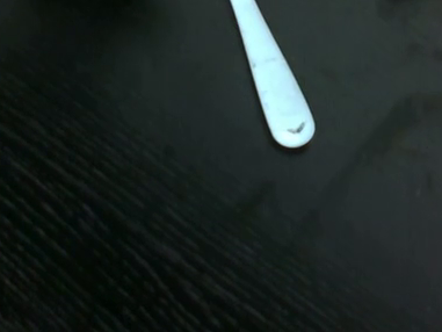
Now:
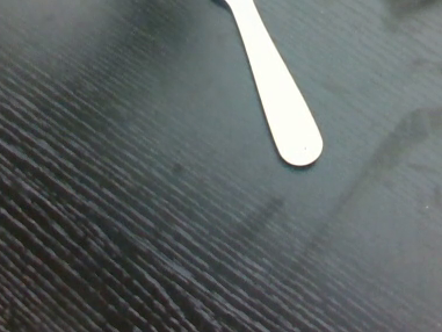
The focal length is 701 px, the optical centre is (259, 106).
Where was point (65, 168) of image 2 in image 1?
[55, 148]
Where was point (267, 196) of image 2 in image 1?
[258, 179]
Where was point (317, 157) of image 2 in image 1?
[309, 140]
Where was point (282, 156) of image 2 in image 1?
[275, 138]
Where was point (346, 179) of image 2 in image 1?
[338, 163]
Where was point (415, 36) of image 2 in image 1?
[410, 21]
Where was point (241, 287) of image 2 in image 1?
[231, 269]
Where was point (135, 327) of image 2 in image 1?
on the gripper
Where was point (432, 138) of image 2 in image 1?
[424, 124]
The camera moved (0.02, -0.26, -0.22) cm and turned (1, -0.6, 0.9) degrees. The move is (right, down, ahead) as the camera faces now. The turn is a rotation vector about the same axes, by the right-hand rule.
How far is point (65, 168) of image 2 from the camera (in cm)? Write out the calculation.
Same point in image 1: (55, 148)
Lens distortion: small
Corrected for the turn = (55, 148) rotated by (-1, 0.6, -0.9) degrees = (63, 163)
Parallax in y = 163 − 168 = -5 px, too small to triangulate
Depth by eye ≈ 34.0 cm
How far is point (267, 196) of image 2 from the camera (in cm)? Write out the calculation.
Same point in image 1: (258, 179)
Lens distortion: small
Corrected for the turn = (258, 179) rotated by (-1, 0.6, -0.9) degrees = (267, 191)
Parallax in y = 191 − 196 = -5 px, too small to triangulate
Depth by eye ≈ 34.3 cm
